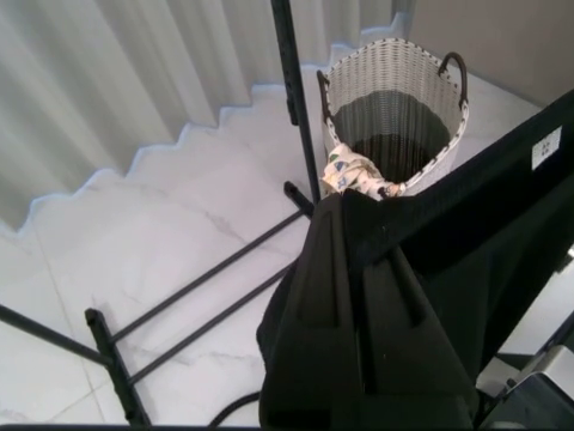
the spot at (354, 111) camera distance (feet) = 4
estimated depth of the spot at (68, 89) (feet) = 4
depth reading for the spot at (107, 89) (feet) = 5
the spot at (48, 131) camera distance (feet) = 4
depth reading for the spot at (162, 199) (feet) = 5
